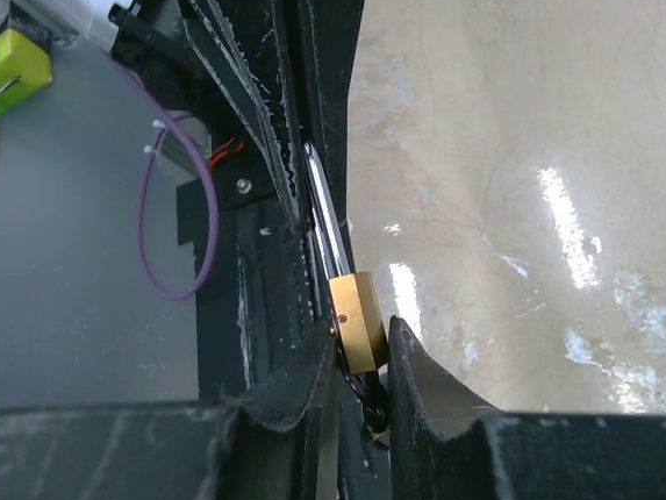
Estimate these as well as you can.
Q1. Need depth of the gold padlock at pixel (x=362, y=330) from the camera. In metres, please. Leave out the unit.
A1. 0.122

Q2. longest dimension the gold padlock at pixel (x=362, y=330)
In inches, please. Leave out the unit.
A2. 1.1

